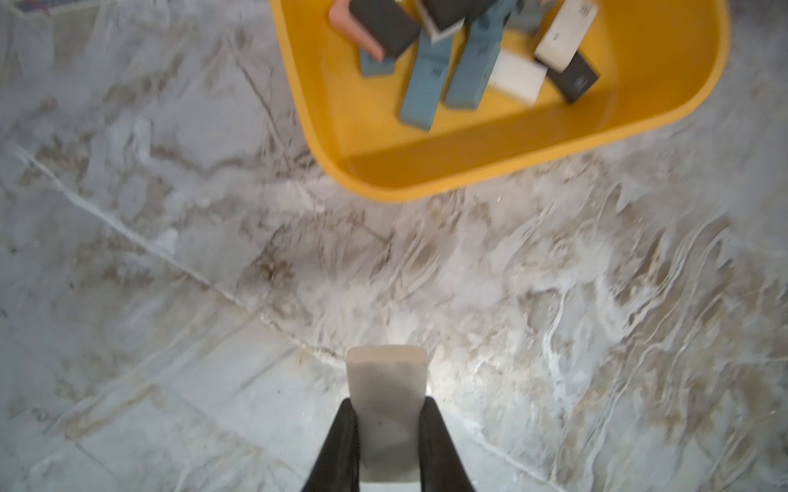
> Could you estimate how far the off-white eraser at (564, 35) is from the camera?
about 192 mm
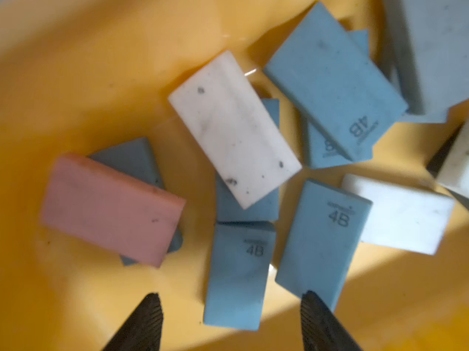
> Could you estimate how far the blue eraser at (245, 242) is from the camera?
about 98 mm
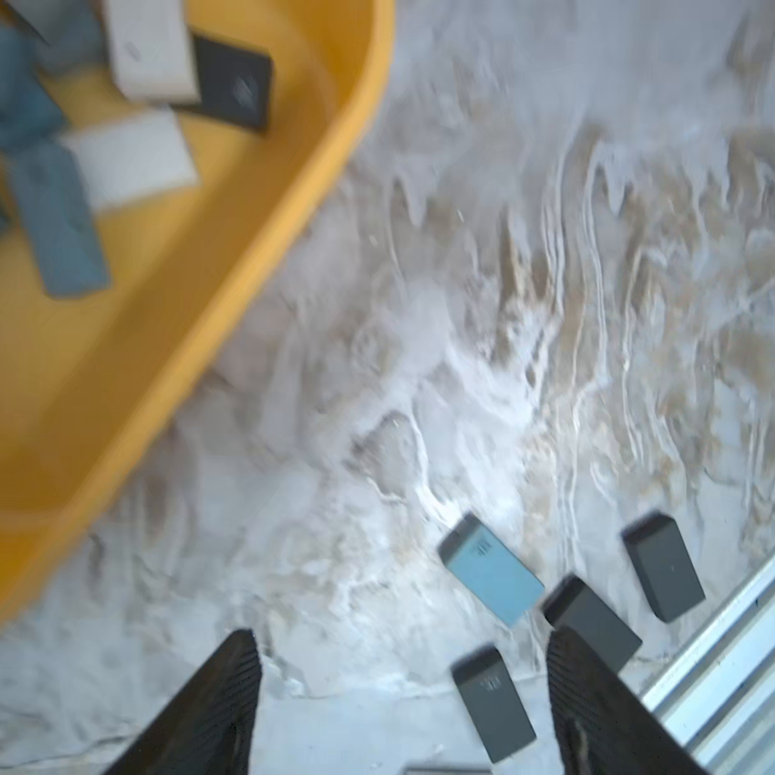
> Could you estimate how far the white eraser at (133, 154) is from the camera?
about 159 mm
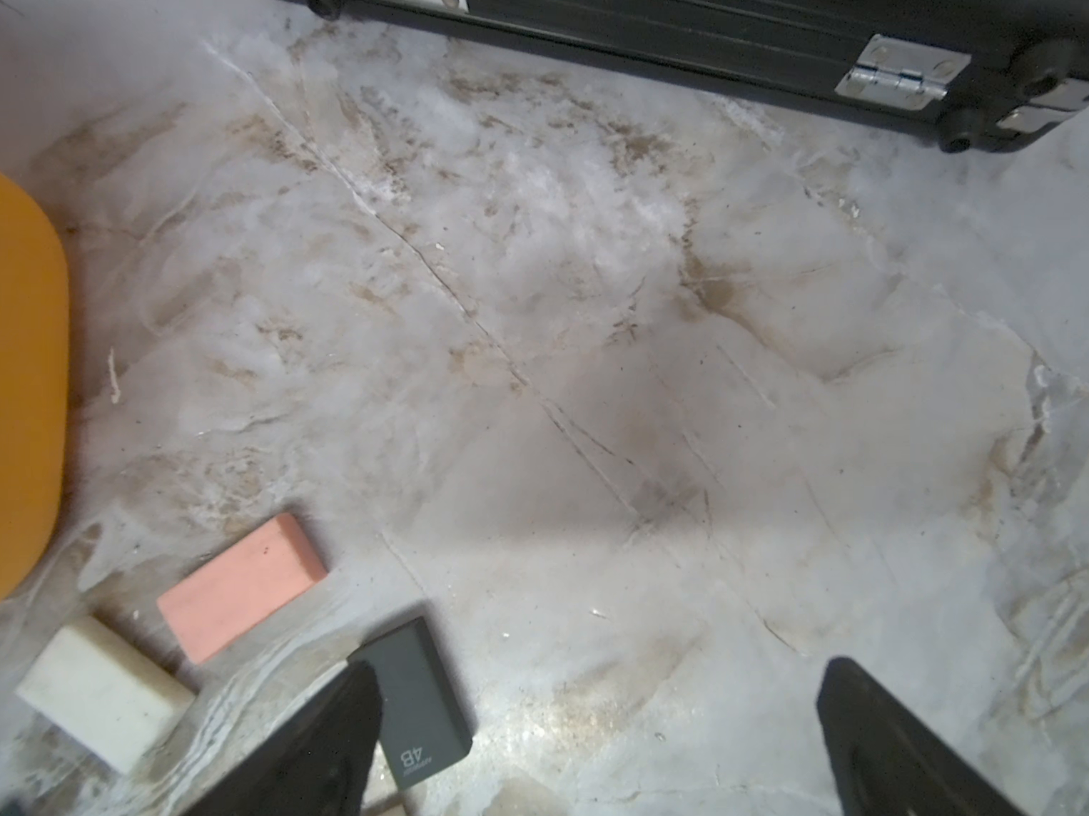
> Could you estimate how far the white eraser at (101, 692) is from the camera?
about 152 mm
